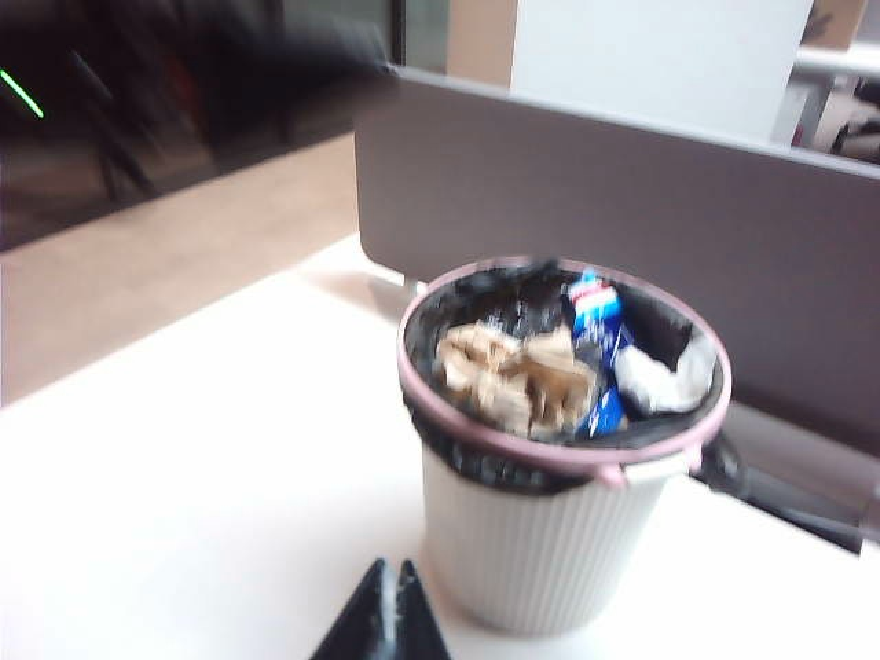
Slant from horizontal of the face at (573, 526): 84 deg
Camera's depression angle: 35 deg
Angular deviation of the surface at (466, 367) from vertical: 88 deg
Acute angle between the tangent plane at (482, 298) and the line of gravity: 41 deg
